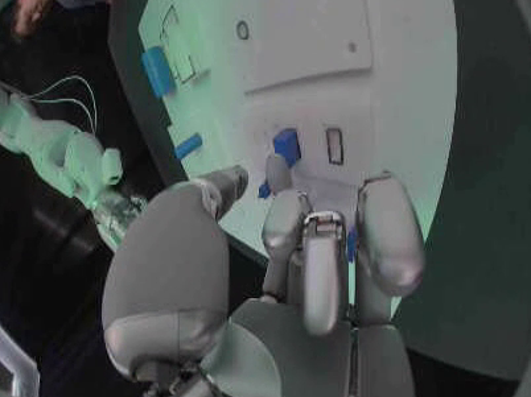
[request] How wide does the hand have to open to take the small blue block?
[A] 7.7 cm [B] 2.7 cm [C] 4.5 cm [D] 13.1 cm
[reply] B
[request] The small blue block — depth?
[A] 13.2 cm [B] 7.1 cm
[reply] A
